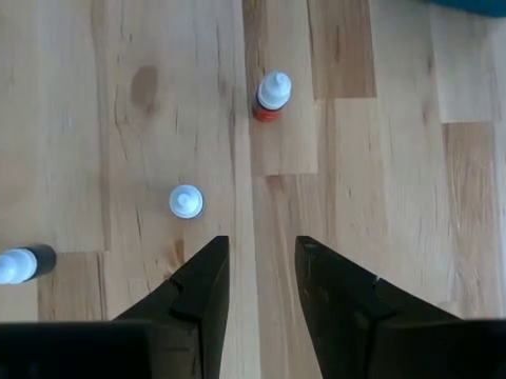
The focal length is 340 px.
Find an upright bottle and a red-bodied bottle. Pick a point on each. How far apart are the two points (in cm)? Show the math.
Upright bottle: at (188, 200), depth ≈ 17.5 cm
Red-bodied bottle: at (272, 97), depth ≈ 18.5 cm
Difference in the image plane ≈ 7.1 cm
Depth difference = 18.5 - 17.5 = 1.0 cm
Straight-line distance = sqrt(difference in the image plane^2 + depth difference^2) = sqrt(7.1^2 + 1.0^2) = 7.2 cm
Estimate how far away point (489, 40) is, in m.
0.238
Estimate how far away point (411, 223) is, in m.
0.225
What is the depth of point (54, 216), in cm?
20.9
